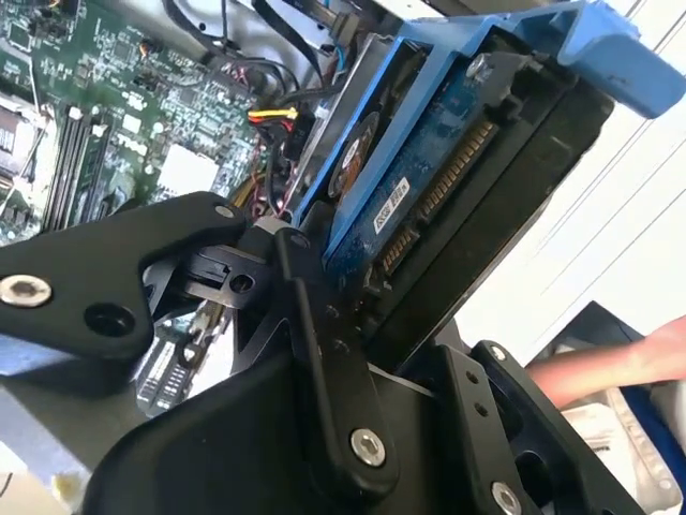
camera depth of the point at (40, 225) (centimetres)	41.2
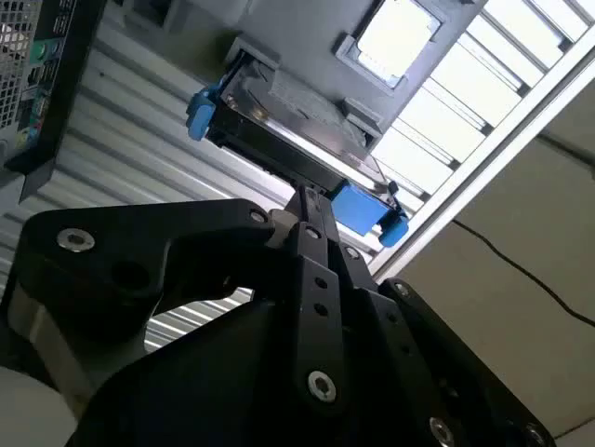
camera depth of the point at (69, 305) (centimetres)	6.6
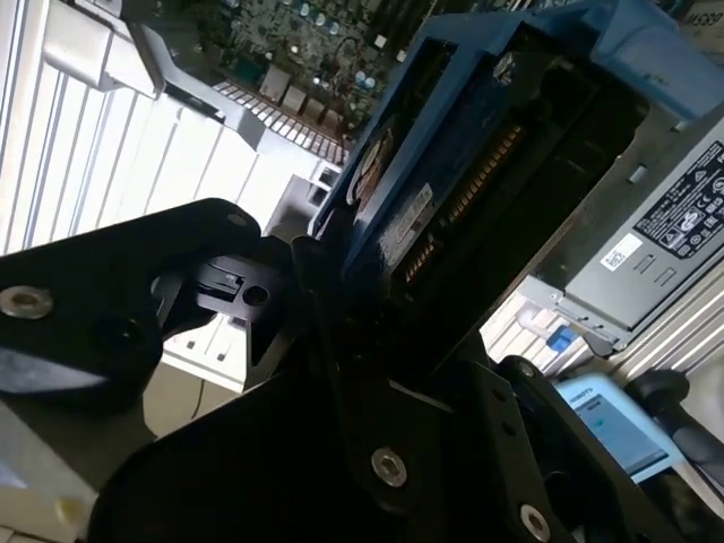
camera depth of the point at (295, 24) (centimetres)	35.4
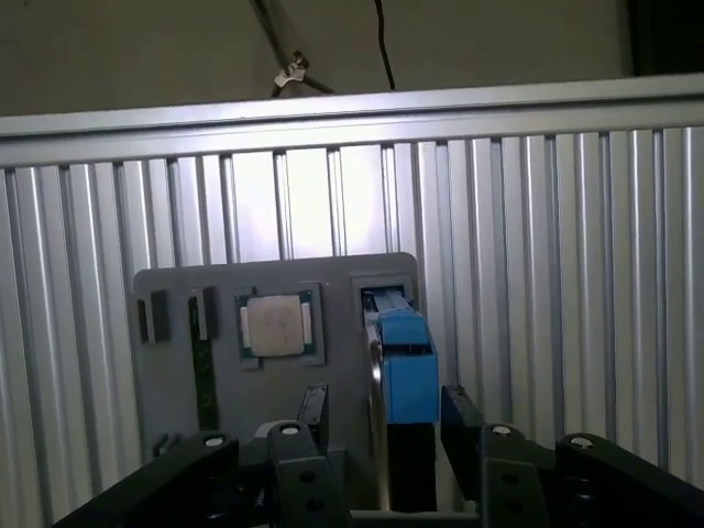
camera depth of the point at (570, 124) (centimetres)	31.4
